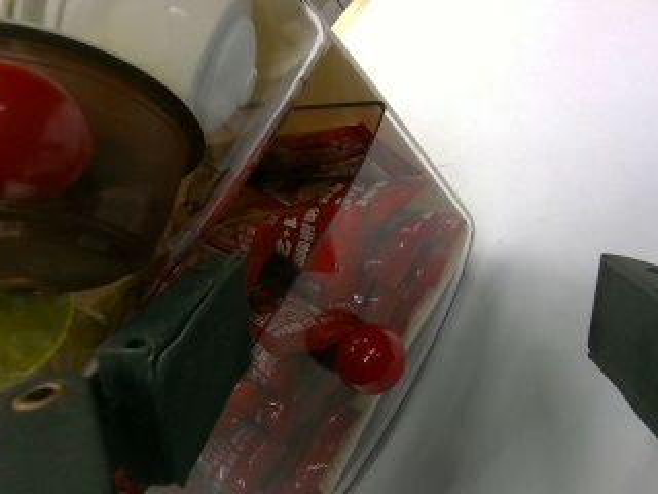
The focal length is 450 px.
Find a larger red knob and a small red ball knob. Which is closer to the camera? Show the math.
Larger red knob: pixel (15, 126), depth ≈ 5.4 cm
Small red ball knob: pixel (369, 359), depth ≈ 10.8 cm
Depths: 5.4 < 10.8
Answer: larger red knob
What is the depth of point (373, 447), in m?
0.160
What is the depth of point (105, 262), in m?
0.080
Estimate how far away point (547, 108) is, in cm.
20.3
